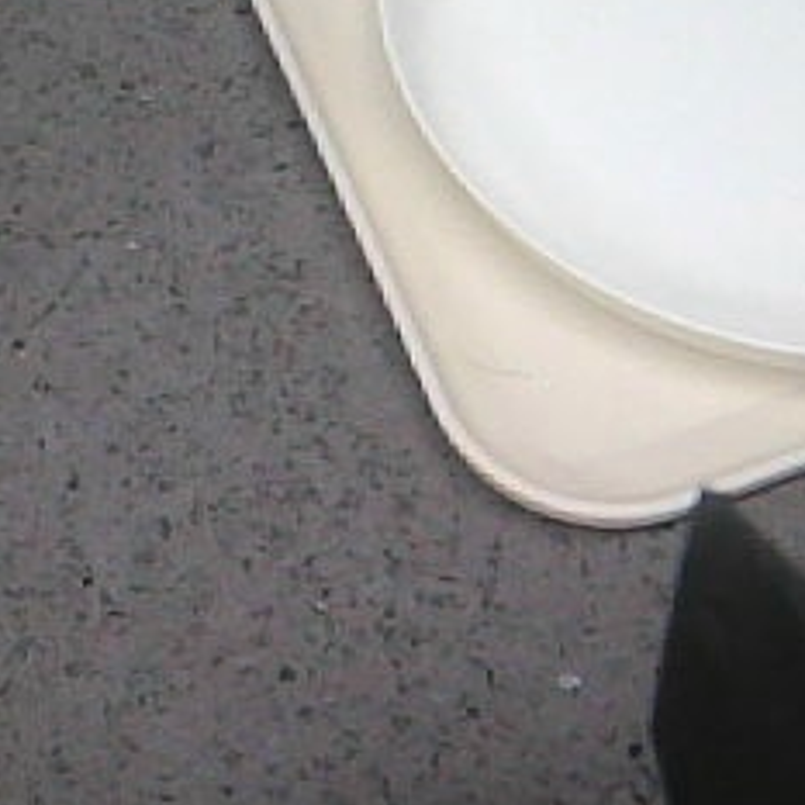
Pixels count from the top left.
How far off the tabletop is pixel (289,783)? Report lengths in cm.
It's 0.0 cm up.
